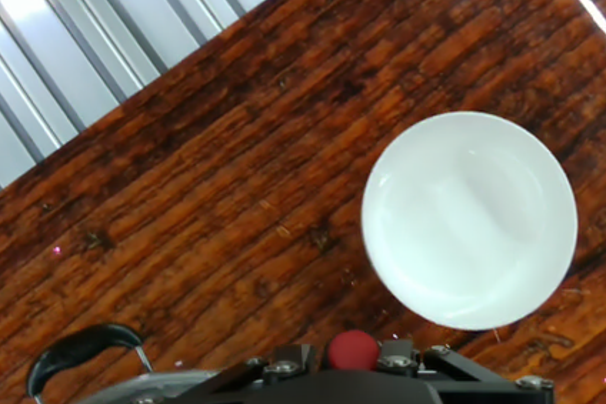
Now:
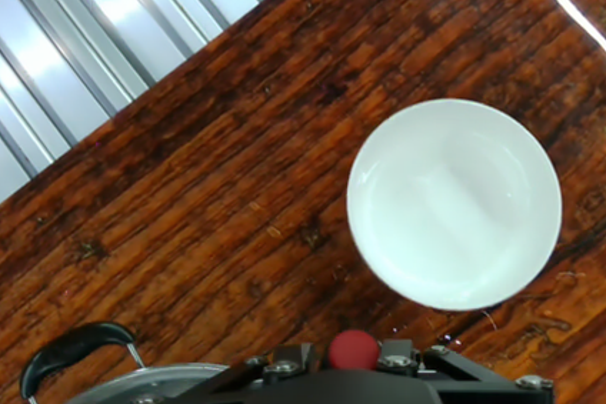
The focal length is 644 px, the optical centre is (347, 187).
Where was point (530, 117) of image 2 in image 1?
[548, 128]
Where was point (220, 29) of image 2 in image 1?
[236, 16]
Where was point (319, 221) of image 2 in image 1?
[329, 224]
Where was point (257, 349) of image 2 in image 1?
[261, 349]
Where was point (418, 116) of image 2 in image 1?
[435, 127]
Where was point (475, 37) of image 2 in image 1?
[497, 40]
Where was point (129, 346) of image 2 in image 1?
[137, 349]
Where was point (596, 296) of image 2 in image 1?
[600, 314]
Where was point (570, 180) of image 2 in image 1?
[584, 195]
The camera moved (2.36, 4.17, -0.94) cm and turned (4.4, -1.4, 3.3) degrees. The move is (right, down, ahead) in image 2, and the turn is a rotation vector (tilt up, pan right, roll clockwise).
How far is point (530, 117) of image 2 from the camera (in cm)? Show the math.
Same point in image 1: (548, 128)
Lens distortion: small
Corrected for the turn = (548, 128) rotated by (-4.4, 1.4, -3.3) degrees = (562, 165)
Shift in y = 165 − 117 = 48 px
Pixels from centre = 165 − 187 = -22 px
Depth = (focal length × move down − pixels from centre × move ahead) / shift = (644 × 4.17 − (-22) × (-0.94)) / 48 = (2685.48 − 20.68) / 48 = 2664.8 / 48 = 55.5 cm
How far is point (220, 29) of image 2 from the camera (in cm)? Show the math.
Same point in image 1: (236, 16)
Lens distortion: small
Corrected for the turn = (236, 16) rotated by (-4.4, 1.4, -3.3) degrees = (246, 75)
Shift in y = 75 − 29 = 46 px
Pixels from centre = 75 − 187 = -112 px
Depth = (focal length × move down − pixels from centre × move ahead) / shift = (644 × 4.17 − (-112) × (-0.94)) / 46 = (2685.48 − 105.28) / 46 = 2580.2 / 46 = 56.1 cm
